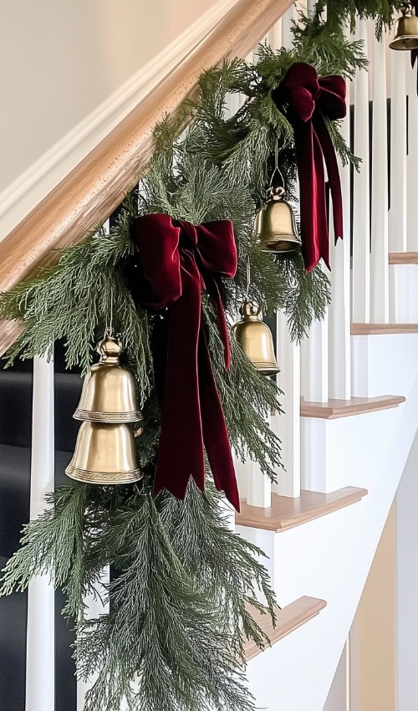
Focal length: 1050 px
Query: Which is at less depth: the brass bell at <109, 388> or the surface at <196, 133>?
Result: I'd say the brass bell at <109, 388>.
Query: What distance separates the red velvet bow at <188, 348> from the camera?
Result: It's roughly 4.9 feet from the lens.
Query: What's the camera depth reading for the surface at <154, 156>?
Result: The surface at <154, 156> sits about 5.2 feet away.
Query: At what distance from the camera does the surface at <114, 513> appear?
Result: I'd say 5.3 feet.
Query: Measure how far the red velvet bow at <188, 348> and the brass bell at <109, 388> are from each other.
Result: ~0.4 feet
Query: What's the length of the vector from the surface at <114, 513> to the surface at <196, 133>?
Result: Best guess: 2.2 feet.
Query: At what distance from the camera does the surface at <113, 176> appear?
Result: The camera is 5.1 feet from the surface at <113, 176>.
